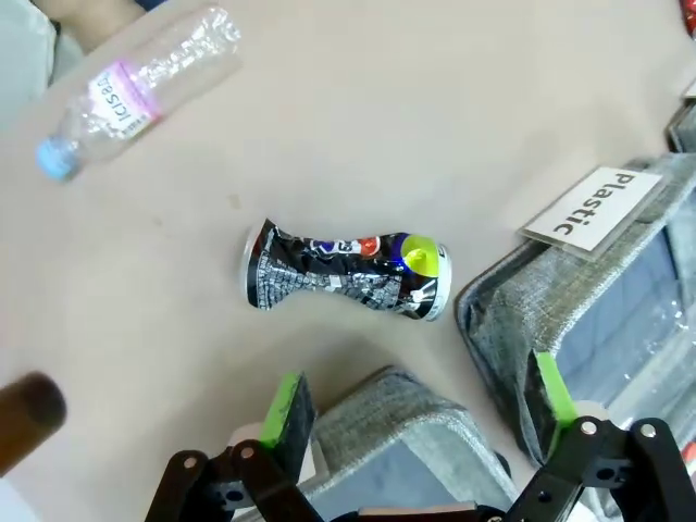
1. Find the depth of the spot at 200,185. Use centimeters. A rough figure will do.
approx. 27 centimetres
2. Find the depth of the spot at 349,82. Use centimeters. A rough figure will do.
approx. 28 centimetres
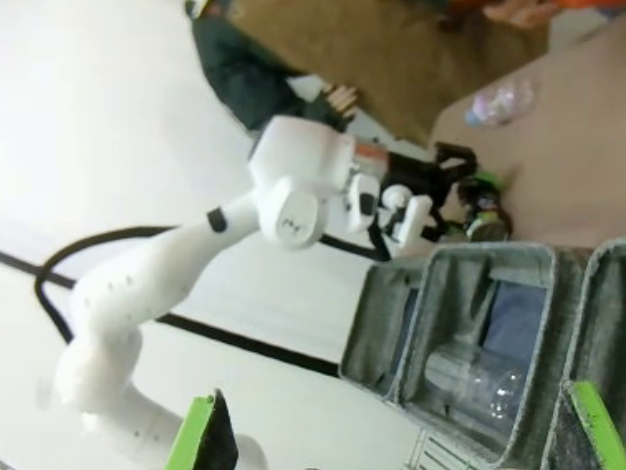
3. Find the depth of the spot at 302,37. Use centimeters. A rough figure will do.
approx. 135 centimetres
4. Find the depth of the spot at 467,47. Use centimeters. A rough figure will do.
approx. 138 centimetres
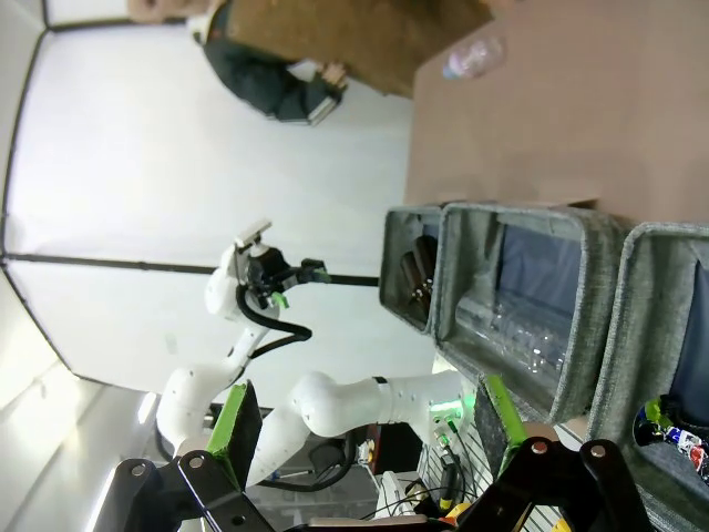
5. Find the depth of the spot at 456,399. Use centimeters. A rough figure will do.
approx. 89 centimetres
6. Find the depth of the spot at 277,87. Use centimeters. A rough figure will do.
approx. 111 centimetres
